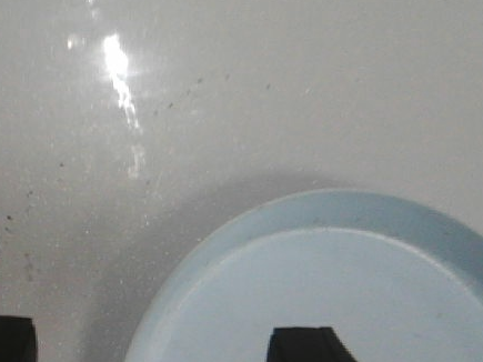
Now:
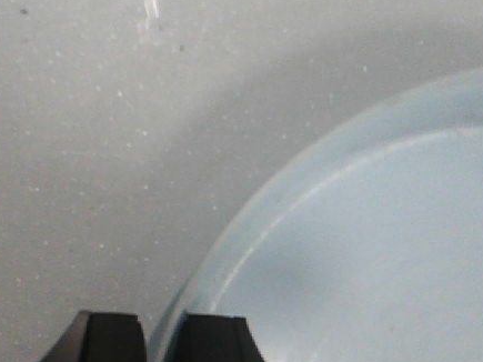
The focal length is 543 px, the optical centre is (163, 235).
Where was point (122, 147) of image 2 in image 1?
[113, 239]
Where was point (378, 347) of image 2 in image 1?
hidden
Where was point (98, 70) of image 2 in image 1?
[99, 197]
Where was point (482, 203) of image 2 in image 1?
[331, 269]
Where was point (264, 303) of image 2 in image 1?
[202, 332]
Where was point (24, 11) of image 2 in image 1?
[60, 168]
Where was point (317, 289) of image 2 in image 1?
[234, 323]
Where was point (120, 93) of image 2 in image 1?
[112, 209]
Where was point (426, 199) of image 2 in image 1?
[297, 267]
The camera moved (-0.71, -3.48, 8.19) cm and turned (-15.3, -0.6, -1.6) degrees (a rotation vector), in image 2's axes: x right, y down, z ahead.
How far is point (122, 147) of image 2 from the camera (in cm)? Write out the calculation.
Match in image 1: (113, 239)
Lens distortion: small
Without the rotation = (113, 239) rotated by (15.3, 0.6, 1.6) degrees = (119, 89)
Parallax in y = 89 - 147 = -58 px
Pixels from centre = 89 - 235 = -146 px
Depth = (focal length * move down - pixels from centre * move ahead) / parallax = (543 * (-3.48) - (-146) * 8.19) / (-58) = (-1889.64 - (-1195.74)) / (-58) = -693.9 / (-58) = 12.0 cm
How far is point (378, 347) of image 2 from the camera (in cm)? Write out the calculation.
Match in image 1: hidden, so can't triangulate
Depth by eye ~ 13.3 cm
